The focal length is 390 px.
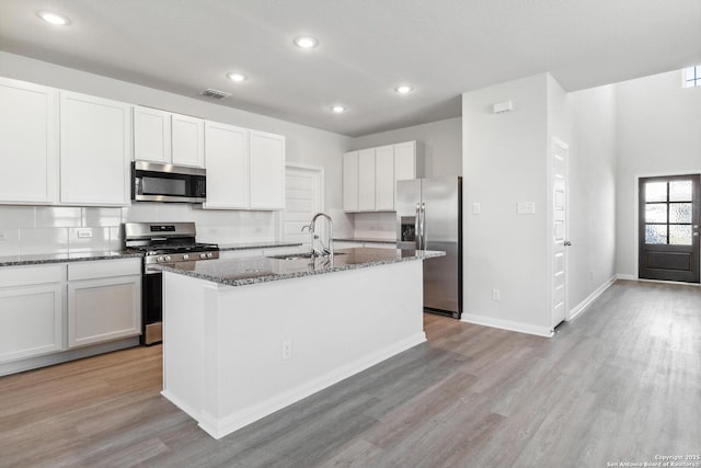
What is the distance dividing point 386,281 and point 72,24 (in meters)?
3.01

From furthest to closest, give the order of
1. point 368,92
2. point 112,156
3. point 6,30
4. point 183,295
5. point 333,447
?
point 368,92 > point 112,156 > point 6,30 > point 183,295 > point 333,447

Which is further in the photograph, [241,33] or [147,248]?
[147,248]

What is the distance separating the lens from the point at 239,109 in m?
4.93

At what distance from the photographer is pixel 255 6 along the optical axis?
2.57 m

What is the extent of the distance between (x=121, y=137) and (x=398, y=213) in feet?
10.5

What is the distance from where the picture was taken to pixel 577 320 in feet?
14.5

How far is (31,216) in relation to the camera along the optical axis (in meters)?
3.39

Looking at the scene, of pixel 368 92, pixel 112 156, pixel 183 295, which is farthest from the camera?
pixel 368 92

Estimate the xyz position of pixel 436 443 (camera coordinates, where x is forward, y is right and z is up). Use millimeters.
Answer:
(1978, 441, -1072)

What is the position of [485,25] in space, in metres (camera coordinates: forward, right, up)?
(2.83, 0.99, 1.53)

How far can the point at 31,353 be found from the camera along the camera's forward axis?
2.94m

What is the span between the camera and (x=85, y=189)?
11.3ft

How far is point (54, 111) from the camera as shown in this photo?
10.7ft

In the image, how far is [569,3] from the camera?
8.36ft

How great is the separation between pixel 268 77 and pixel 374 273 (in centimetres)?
226

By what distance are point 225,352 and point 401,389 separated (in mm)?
1223

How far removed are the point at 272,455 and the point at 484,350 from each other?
219 centimetres

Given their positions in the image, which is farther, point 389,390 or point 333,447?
point 389,390

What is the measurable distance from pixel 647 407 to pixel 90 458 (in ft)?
10.1

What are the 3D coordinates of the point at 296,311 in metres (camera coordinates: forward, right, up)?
(2.43, -0.34, -0.49)

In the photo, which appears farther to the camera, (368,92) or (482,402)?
(368,92)

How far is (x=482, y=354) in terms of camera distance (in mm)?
3291
